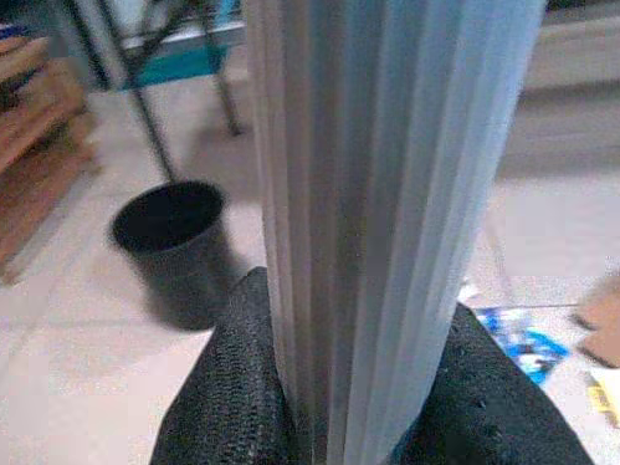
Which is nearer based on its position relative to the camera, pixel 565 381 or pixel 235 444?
pixel 235 444

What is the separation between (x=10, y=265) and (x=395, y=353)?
1534mm

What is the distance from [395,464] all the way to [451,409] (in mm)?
17

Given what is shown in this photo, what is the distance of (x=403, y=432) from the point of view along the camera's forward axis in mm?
68

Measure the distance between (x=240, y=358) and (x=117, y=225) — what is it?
0.990 metres

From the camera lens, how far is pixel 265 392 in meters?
0.063

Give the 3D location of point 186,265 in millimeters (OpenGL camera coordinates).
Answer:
(-224, -60, -915)

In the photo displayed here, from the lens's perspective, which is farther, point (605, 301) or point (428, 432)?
point (605, 301)

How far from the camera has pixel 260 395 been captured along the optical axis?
0.204 ft

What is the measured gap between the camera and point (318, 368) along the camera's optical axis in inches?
2.35

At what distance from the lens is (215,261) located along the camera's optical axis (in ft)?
3.160

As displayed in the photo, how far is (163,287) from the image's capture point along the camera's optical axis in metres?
0.956

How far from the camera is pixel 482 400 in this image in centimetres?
6.2

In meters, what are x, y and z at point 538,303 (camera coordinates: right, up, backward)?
(0.431, -0.136, -0.967)

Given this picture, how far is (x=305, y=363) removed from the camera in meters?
0.061

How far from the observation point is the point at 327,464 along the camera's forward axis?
0.071 m

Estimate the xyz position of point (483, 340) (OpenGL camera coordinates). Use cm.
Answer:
(2.4, -1.5, -7.1)

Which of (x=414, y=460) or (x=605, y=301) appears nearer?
(x=414, y=460)

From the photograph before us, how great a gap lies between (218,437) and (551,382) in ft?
2.987
